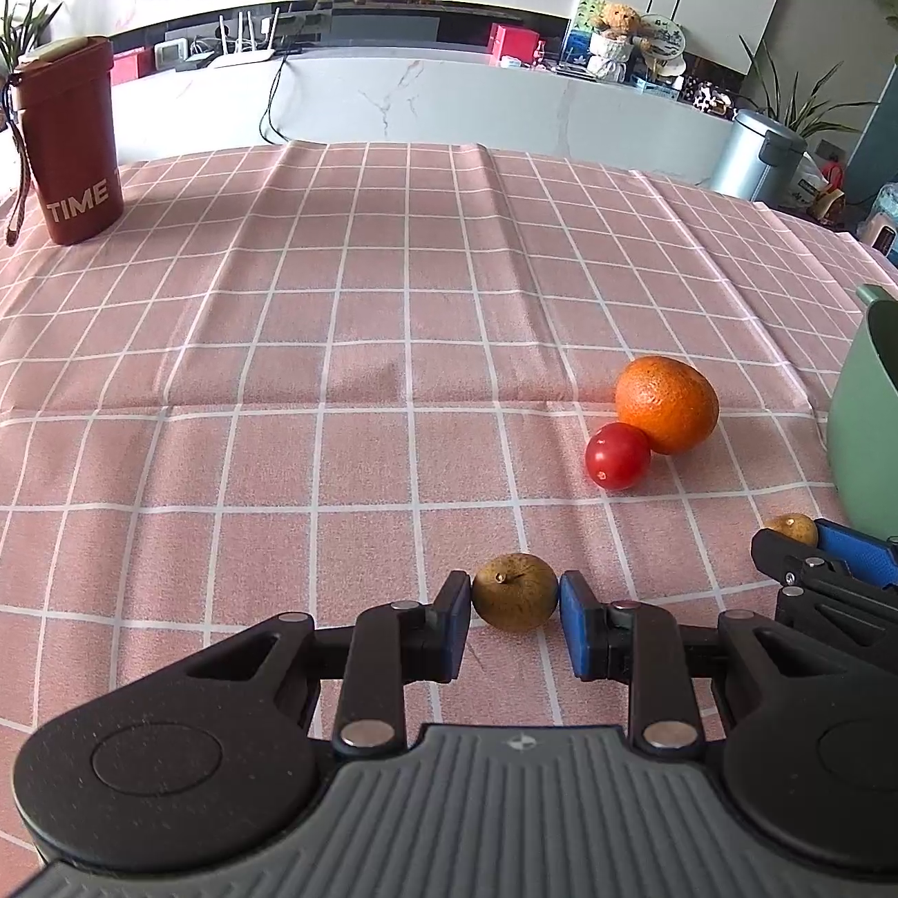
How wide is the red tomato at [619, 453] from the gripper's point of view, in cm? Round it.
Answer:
3 cm
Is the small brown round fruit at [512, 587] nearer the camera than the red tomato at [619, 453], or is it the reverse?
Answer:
the small brown round fruit
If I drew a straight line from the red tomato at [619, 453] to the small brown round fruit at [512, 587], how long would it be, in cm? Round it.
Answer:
8 cm
